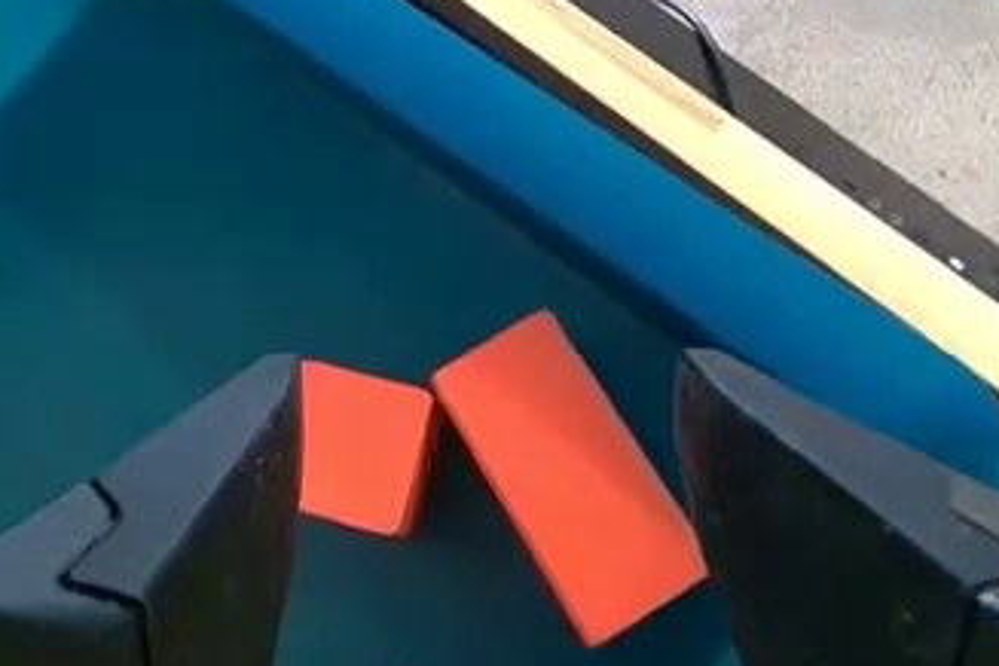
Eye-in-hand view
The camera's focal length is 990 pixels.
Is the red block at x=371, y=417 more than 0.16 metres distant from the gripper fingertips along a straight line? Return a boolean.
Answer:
false
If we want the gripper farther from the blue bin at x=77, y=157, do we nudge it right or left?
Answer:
right
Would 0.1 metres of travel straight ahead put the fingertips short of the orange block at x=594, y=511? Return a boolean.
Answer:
false
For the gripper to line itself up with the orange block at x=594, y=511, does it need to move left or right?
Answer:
right
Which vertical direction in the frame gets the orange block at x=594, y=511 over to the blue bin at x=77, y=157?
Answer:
up
